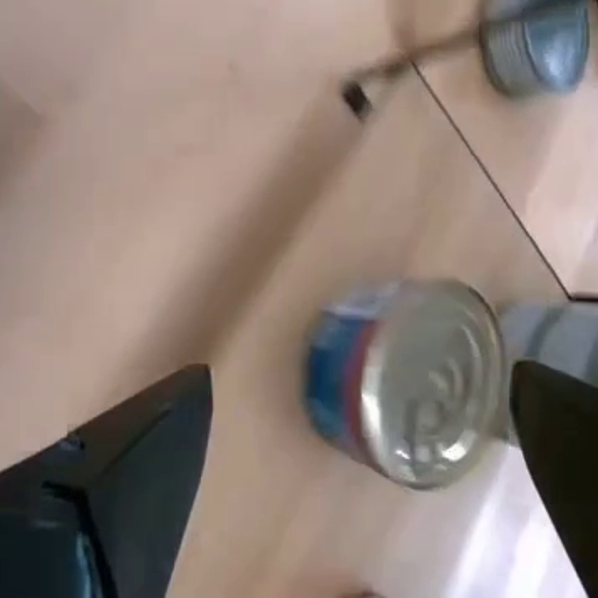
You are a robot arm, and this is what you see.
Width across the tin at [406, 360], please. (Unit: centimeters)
9.1
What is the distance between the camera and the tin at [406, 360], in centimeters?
21.7
